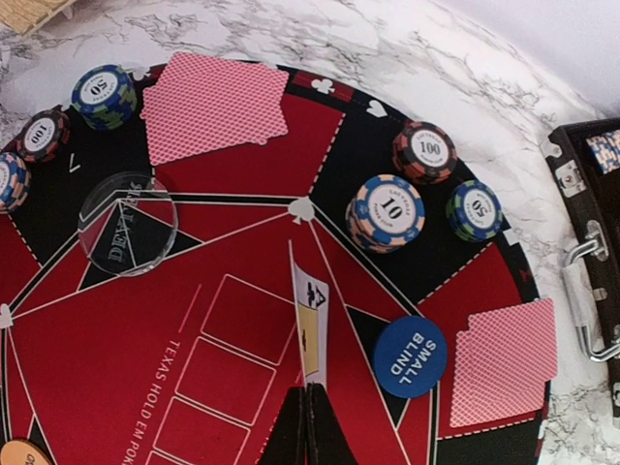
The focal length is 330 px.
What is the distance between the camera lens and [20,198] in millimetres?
164

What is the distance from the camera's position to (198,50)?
0.219m

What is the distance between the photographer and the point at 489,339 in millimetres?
189

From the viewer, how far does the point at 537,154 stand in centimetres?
24.2

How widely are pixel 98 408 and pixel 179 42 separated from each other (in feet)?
0.842

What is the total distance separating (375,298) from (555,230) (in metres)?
0.178

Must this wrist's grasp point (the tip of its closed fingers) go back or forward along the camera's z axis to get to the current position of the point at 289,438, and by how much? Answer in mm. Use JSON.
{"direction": "back", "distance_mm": 28}

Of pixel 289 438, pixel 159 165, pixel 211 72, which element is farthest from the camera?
pixel 211 72

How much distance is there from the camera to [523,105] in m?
0.257

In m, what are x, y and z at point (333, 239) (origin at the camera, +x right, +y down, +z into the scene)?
(0.018, 0.006, 0.192)

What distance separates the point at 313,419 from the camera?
0.073m

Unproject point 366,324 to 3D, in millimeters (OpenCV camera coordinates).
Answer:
(36, 53, 181)

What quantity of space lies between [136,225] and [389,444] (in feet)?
0.632

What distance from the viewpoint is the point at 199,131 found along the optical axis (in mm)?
198

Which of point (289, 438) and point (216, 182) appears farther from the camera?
point (216, 182)

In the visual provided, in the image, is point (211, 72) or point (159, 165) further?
point (211, 72)

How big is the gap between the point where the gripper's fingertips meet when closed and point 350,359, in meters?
0.087

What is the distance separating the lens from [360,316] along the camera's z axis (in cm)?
18.2

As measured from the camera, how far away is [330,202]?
0.648 ft

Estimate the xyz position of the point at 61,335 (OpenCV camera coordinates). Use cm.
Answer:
(-14.0, 6.1, 15.3)

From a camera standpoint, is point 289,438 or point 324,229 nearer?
point 289,438

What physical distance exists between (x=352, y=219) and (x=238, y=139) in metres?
0.085

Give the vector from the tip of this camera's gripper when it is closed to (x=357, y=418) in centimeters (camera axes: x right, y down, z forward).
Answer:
(3.0, 5.4, 7.2)

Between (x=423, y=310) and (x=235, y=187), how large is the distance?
13.3cm

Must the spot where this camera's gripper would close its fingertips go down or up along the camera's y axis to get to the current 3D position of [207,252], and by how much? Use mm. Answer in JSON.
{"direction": "up", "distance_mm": 39}

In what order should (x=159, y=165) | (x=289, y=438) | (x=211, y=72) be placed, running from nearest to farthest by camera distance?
(x=289, y=438), (x=159, y=165), (x=211, y=72)

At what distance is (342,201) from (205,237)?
0.082 m
